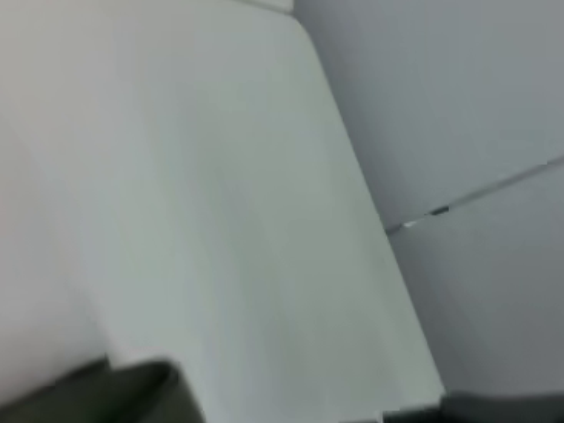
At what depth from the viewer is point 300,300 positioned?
2.034 feet

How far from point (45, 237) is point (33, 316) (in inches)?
1.68

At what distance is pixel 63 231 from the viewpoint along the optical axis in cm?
45.0

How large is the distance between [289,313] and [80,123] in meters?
0.190

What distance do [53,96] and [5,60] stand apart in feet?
0.099

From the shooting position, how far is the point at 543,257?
0.752 metres

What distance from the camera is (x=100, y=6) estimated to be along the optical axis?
55.2 cm

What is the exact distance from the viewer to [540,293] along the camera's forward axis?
2.481ft

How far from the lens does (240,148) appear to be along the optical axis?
2.069 feet

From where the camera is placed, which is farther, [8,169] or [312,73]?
[312,73]

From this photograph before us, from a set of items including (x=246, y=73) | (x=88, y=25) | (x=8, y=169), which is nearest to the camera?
(x=8, y=169)

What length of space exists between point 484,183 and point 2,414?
19.78 inches

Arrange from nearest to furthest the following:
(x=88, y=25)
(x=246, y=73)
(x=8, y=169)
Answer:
(x=8, y=169), (x=88, y=25), (x=246, y=73)

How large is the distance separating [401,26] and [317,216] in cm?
19.9

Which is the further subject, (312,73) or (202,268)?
(312,73)

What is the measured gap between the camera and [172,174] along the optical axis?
54.8 centimetres

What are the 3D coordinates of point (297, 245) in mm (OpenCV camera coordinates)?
(11, 23, 647)

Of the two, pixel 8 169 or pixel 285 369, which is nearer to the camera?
pixel 8 169

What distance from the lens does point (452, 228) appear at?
2.575ft

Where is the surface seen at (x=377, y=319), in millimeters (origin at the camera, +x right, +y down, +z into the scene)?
(73, 82, 711)

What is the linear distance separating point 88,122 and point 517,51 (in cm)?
38.6

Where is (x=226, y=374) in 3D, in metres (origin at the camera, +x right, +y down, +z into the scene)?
(-0.031, 0.091, 0.518)

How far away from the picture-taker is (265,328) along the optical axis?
1.868 ft
